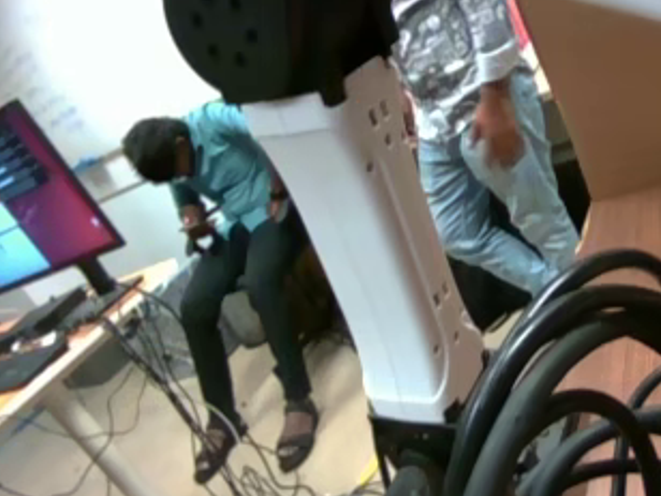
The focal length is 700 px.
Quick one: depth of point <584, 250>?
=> Maybe 0.784m.
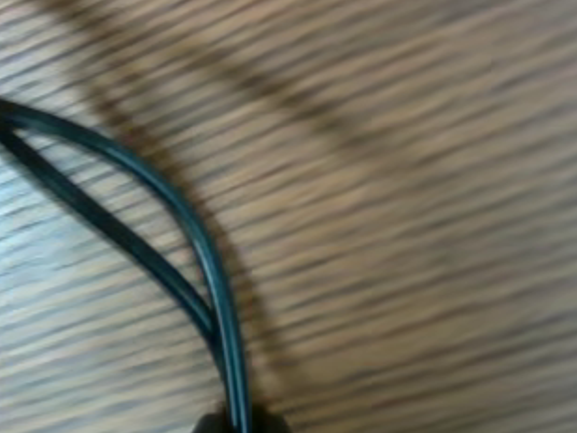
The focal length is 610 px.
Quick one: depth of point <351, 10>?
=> Maybe 0.083m.
